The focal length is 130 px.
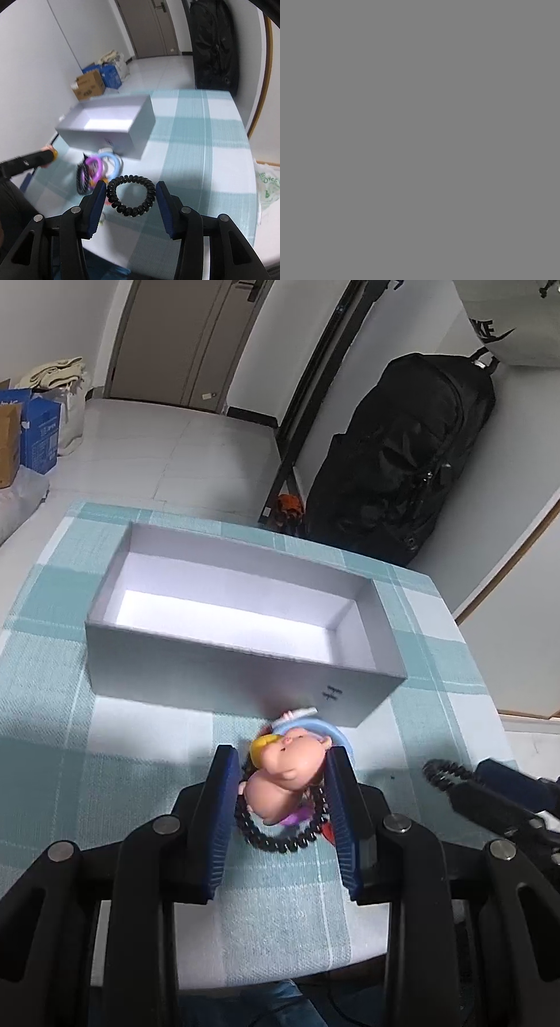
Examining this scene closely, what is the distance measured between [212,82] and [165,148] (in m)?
0.353

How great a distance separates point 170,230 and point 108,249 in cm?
11.4

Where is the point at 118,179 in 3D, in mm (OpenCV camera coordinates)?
(-21, 39, 128)

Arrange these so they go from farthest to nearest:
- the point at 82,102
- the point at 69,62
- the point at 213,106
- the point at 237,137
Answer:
the point at 69,62 → the point at 82,102 → the point at 213,106 → the point at 237,137

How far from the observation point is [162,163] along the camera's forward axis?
19.4 cm

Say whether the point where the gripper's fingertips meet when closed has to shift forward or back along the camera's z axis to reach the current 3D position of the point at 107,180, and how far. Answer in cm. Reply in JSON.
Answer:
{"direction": "forward", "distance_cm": 5.4}

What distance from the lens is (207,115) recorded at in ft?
0.787

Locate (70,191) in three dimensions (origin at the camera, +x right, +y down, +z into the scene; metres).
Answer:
(-0.119, 0.088, 0.194)

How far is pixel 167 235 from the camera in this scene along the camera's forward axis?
12.2cm

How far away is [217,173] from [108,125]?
23.8 cm

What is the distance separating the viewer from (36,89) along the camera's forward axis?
0.779 metres

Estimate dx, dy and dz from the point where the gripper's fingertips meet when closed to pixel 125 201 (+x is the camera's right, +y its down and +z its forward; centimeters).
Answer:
(-1.1, 3.7, 3.9)

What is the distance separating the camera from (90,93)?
1.106 meters

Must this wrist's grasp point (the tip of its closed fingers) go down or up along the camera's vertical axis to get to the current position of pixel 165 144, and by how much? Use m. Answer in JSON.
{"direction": "up", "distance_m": 0.038}

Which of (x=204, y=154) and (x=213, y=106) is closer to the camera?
(x=204, y=154)

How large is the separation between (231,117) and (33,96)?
119.5cm

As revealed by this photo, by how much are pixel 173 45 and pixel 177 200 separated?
2.529 metres

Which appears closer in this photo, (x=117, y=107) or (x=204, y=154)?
(x=204, y=154)

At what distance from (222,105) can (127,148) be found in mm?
228

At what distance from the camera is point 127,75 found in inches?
62.75

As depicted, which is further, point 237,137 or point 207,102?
point 207,102

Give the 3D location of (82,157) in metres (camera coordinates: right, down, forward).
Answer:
(-0.113, 0.034, 0.244)

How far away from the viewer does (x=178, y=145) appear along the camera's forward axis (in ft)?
0.687

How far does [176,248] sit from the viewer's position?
0.108 meters

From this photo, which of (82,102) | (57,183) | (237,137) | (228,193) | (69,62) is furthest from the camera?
(69,62)

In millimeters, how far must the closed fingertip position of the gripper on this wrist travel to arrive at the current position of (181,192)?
71

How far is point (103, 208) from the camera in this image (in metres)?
0.164
